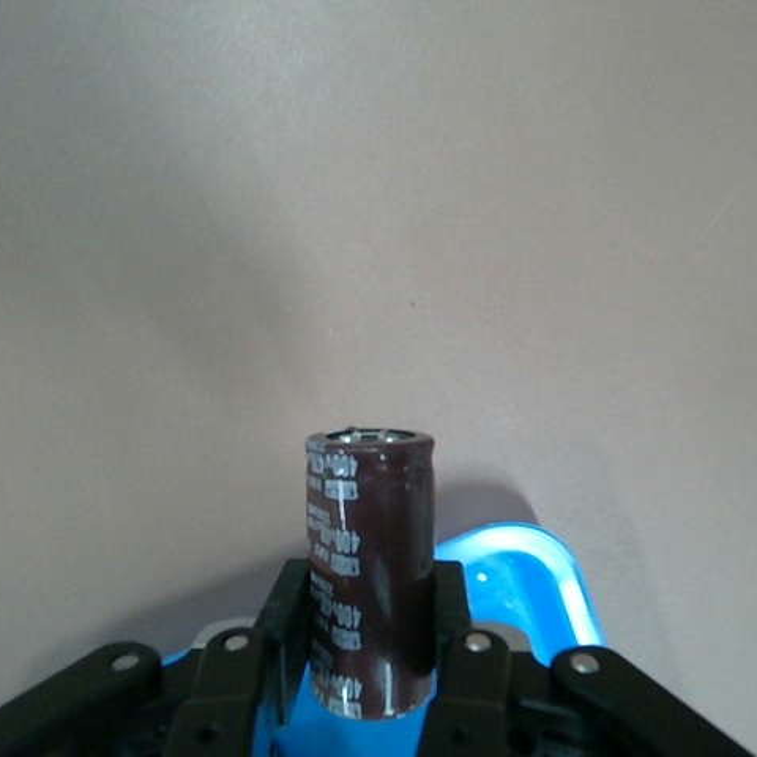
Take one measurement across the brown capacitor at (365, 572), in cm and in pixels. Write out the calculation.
Physical size ≈ 2.7 cm
Edge pixels: (310, 573), (432, 572)
Size in the image = √((432 − 310)² + (573 − 572)²) = 122 px
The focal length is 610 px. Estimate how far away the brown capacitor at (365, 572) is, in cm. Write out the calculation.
Depth = focal length × physical size ÷ size in the image = 610 × 2.7 ÷ 122 = 13.5 cm
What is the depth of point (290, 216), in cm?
26.6
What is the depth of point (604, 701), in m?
0.099
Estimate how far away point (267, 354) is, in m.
0.274
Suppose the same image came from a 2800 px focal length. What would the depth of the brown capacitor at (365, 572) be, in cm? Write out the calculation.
Depth = focal length × physical size ÷ size in the image = 2800 × 2.7 ÷ 122 = 62.0 cm
